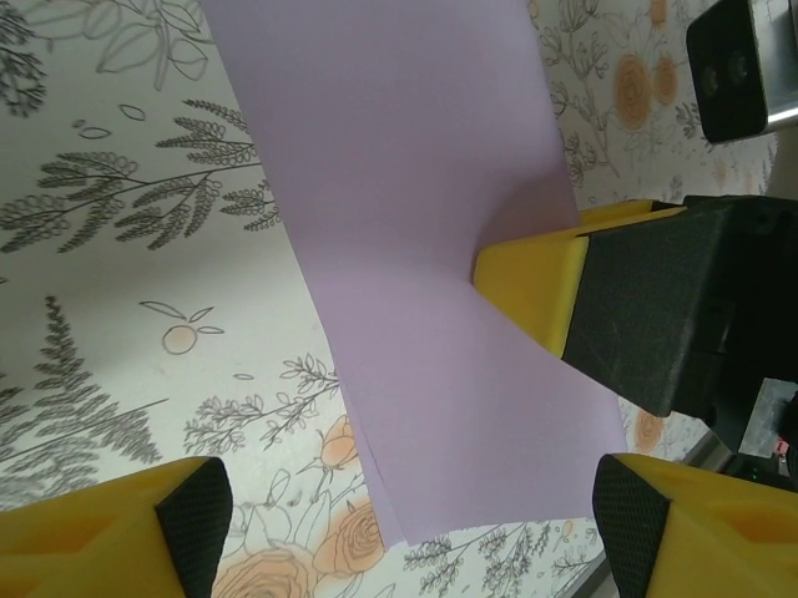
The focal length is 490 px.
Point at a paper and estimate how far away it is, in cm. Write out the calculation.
Position in the image: (400, 117)
Edge pixels: (306, 279), (574, 214)
Size in pixels = √((574 - 306)² + (279 - 214)²) = 276 px
Physical size ≈ 9.3 cm
Distance = focal length · physical size / size in pixels = 490 · 9.3 / 276 = 16.5 cm
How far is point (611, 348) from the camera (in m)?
0.13
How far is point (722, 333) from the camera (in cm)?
13.1
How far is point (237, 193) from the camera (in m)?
0.14
